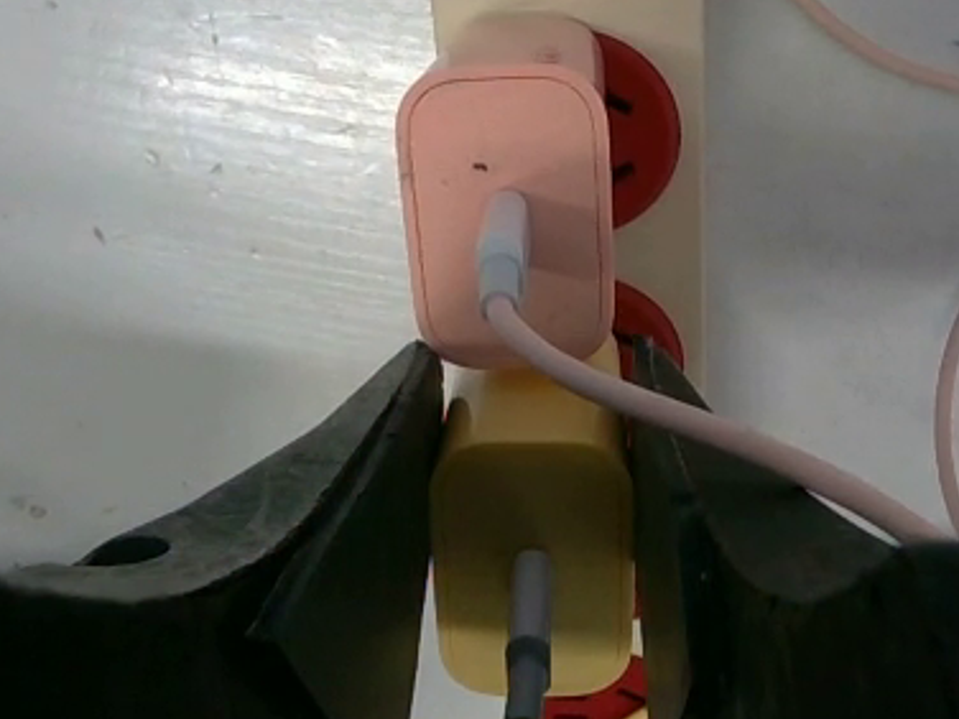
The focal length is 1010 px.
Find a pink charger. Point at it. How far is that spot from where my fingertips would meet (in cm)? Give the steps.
Where the fingertips would meet: pixel (534, 372), depth ≈ 14.9 cm
Pink charger: pixel (508, 113), depth ≈ 12.5 cm
Forward = object depth − fingertip depth = 12.5 − 14.9 = -2.4 cm
Right of the fingertips ≈ -0.2 cm
Down from the fingertips ≈ -3.5 cm
Total distance = √(forward² + right² + down²) = √((-2.4)² + (-0.2)² + (-3.5)²) = 4.2 cm
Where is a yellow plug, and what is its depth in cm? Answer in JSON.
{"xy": [531, 475], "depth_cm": 12.5}
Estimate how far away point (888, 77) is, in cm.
19.3
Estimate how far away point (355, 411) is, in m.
0.111
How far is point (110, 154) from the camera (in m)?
0.214
